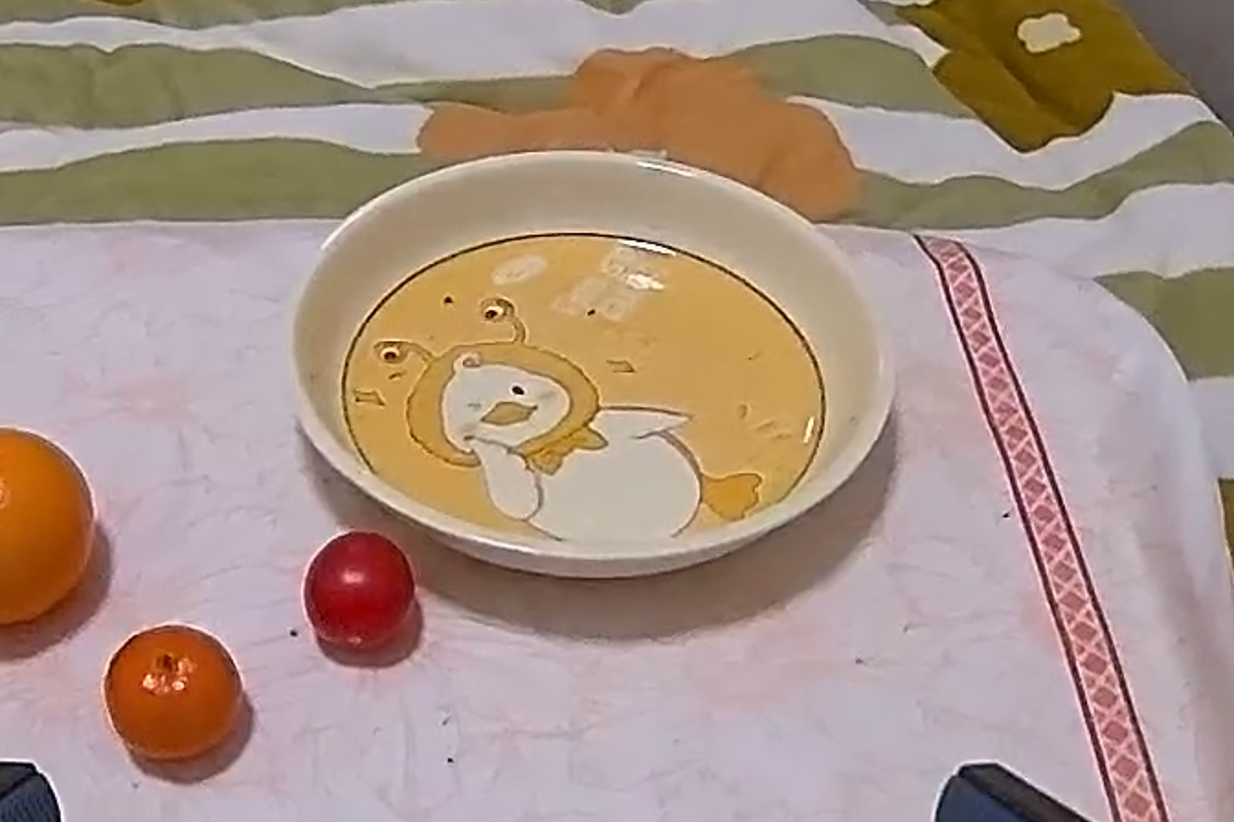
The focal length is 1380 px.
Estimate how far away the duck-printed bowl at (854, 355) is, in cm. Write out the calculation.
Physical span: about 19.2 cm
Edge pixels: (291, 366), (887, 366)
Span in pixels = 887 - 291 = 596 px
Depth = focal length * physical span / span in pixels = 1380 * 19.2 / 596 = 44.5 cm
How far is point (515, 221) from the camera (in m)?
0.507
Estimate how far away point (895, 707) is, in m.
0.376
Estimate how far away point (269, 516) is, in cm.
42.4
